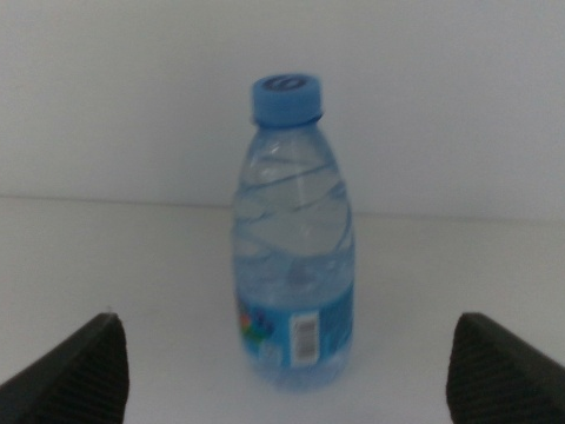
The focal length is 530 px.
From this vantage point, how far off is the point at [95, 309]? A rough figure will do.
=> Somewhere near 15 inches.
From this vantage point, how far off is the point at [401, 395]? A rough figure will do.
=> Somewhere near 12 inches.
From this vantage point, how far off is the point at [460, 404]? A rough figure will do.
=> Somewhere near 4 inches.
